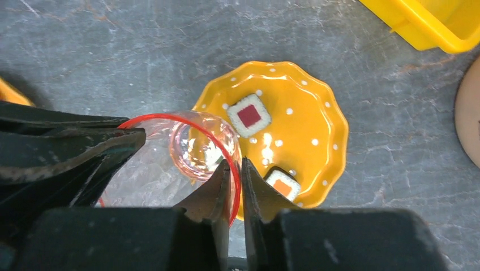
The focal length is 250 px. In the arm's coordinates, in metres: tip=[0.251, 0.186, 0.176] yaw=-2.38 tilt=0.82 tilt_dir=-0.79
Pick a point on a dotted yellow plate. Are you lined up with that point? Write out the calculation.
Dotted yellow plate: at (299, 145)
Where the gripper would land if lowered straight down: (240, 141)
Gap right in the picture: about 0.074 m
Gap up in the picture: about -0.005 m
Picture right, in the arm's axes = (cos(yaw), sin(yaw)) = (cos(-2.38), sin(-2.38)) = (-0.724, -0.690)
Picture up, in the arm's axes = (-sin(yaw), cos(yaw)) = (0.690, -0.724)
Move = gap right * picture right + gap up * picture up = 0.074 * (-0.724, -0.690) + (-0.005) * (0.690, -0.724) = (-0.057, -0.047) m
New position = tip + move = (0.251, 0.186) + (-0.057, -0.047) = (0.194, 0.139) m
Length of the move = sqrt((-0.057)^2 + (-0.047)^2) = 0.074 m
Lined up (within 0.02 m)? 0.074 >= 0.02, so no
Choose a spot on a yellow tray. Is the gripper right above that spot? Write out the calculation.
Yellow tray: at (434, 22)
Where the gripper would land if lowered straight down: (240, 141)
Gap right in the picture: about 0.194 m
Gap up in the picture: about 0.123 m
Picture right, in the arm's axes = (cos(yaw), sin(yaw)) = (cos(-2.38), sin(-2.38)) = (-0.724, -0.690)
Picture up, in the arm's axes = (-sin(yaw), cos(yaw)) = (0.690, -0.724)
Move = gap right * picture right + gap up * picture up = 0.194 * (-0.724, -0.690) + 0.123 * (0.690, -0.724) = (-0.056, -0.223) m
New position = tip + move = (0.251, 0.186) + (-0.056, -0.223) = (0.195, -0.037) m
Length of the move = sqrt((-0.056)^2 + (-0.223)^2) = 0.230 m
Lined up (within 0.02 m)? 0.230 >= 0.02, so no
